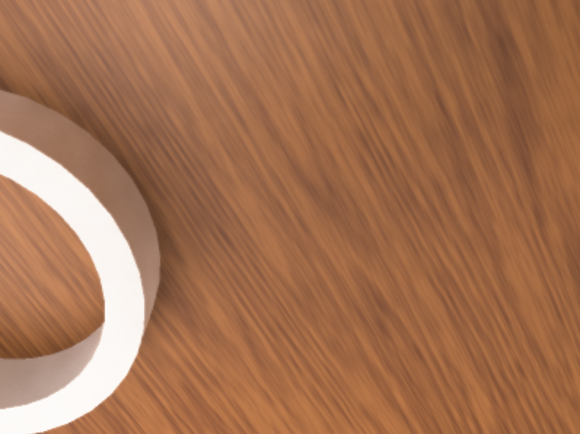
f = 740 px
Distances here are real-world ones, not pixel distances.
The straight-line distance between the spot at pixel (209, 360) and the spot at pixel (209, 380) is 0.3 in.
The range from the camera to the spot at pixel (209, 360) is 9.0 in.
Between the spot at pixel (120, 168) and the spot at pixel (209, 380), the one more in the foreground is the spot at pixel (120, 168).
